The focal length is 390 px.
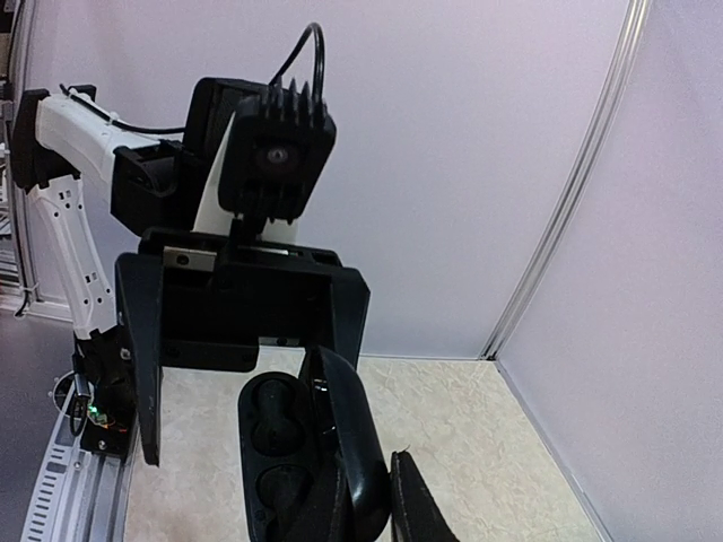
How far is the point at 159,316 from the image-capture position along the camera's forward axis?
12.5 cm

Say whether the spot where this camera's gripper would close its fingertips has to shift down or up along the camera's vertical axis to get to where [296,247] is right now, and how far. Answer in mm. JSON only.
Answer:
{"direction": "up", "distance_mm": 63}

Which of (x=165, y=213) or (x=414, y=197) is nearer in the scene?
(x=165, y=213)

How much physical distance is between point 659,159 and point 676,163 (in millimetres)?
37

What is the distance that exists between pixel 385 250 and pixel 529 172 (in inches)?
12.50

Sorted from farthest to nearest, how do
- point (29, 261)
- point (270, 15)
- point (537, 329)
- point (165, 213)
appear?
point (537, 329) > point (29, 261) > point (270, 15) > point (165, 213)

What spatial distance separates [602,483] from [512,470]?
183 millimetres

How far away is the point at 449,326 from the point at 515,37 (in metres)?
0.600

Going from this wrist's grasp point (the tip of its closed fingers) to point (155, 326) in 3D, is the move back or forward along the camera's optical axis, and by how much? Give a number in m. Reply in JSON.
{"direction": "forward", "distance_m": 0.028}

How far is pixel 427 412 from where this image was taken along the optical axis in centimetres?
65.2

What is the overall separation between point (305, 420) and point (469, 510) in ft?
1.702

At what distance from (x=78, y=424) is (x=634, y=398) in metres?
0.863

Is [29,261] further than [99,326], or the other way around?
[29,261]

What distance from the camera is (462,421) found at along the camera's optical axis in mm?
651

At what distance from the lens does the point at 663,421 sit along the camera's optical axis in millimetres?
451

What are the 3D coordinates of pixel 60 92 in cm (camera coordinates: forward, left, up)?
(42.2, 46.5, 27.3)

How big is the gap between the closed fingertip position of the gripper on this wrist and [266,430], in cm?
3.3

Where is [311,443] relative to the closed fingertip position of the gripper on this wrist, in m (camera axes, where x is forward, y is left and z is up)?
(0.012, 0.016, 0.002)

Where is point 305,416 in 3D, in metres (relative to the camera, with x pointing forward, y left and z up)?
(0.112, 0.018, -0.045)

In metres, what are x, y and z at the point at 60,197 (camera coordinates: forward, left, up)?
(0.341, 0.345, 0.083)

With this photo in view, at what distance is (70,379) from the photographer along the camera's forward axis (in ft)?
1.516

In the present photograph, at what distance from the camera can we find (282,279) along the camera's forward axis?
0.543 ft

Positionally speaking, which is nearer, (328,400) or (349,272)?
(328,400)

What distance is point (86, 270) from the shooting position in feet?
1.215

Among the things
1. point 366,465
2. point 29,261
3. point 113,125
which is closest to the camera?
point 366,465

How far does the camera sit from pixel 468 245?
733mm

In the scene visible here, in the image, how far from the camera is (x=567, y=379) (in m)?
0.668
